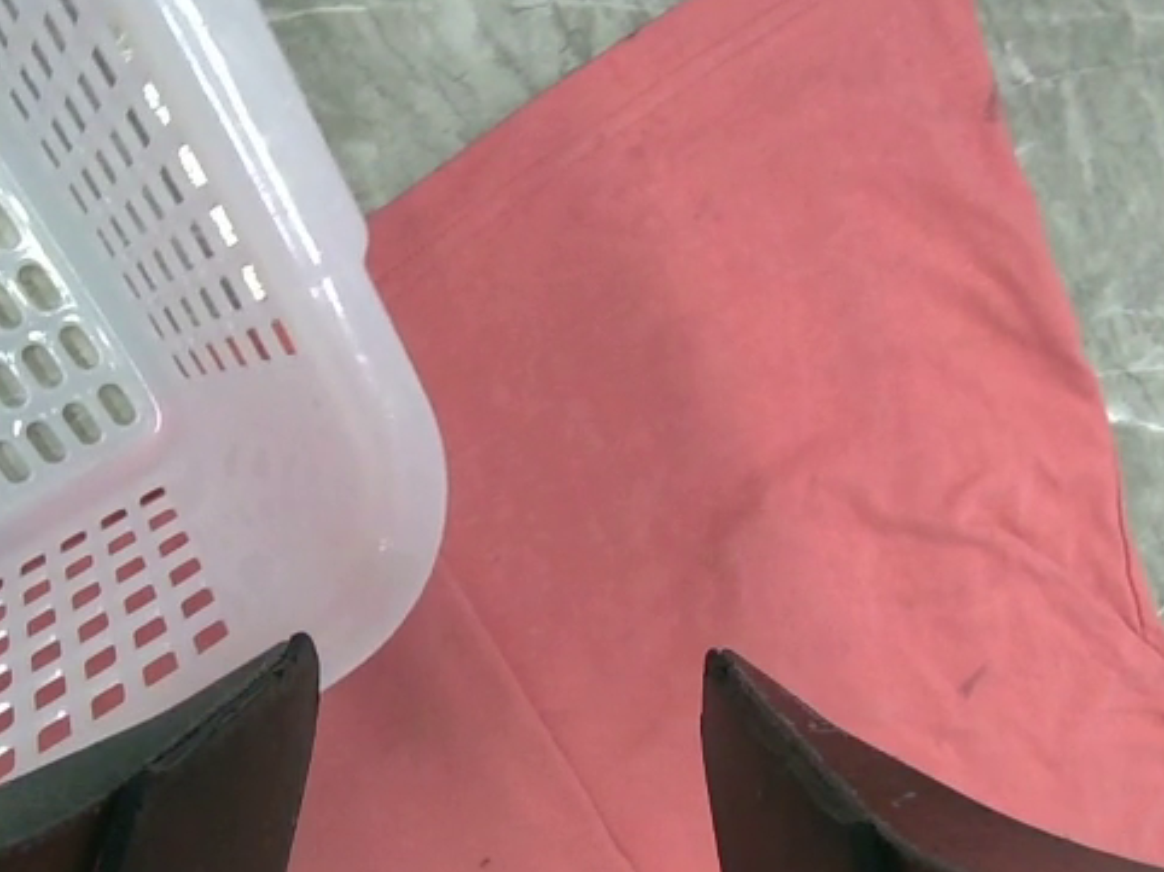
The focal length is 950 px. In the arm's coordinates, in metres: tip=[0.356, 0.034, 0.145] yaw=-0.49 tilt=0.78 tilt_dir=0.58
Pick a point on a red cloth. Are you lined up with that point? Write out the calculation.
Red cloth: at (732, 307)
Going straight down, the gripper lands at: (326, 524)
Error right in the image: about 0.130 m
Error up in the image: about 0.062 m
Image right, in the arm's axes = (cos(yaw), sin(yaw)) = (cos(-0.49), sin(-0.49)) = (0.882, -0.471)
Image up, in the arm's axes = (-sin(yaw), cos(yaw)) = (0.471, 0.882)
Move = error right * image right + error up * image up = 0.130 * (0.882, -0.471) + 0.062 * (0.471, 0.882) = (0.144, -0.007) m
New position = tip + move = (0.356, 0.034) + (0.144, -0.007) = (0.500, 0.027) m
Distance to move = sqrt(0.144^2 + (-0.007)^2) = 0.144 m
Lined up (within 0.02 m)? 0.144 >= 0.02, so no
